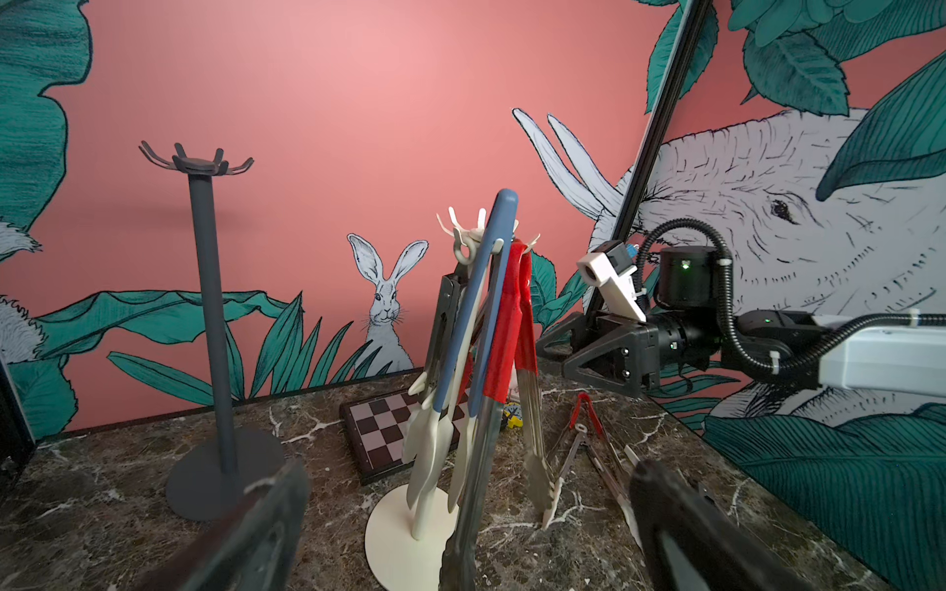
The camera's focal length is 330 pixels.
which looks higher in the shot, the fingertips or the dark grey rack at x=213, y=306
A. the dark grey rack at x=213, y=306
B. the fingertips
A.
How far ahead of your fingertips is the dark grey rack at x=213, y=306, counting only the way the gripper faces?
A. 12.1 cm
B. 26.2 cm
B.
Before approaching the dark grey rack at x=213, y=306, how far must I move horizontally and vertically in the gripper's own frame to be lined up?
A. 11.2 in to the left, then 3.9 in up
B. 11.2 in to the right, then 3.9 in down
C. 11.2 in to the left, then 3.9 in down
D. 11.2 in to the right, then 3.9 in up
C.
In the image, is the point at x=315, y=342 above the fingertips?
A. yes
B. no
A.
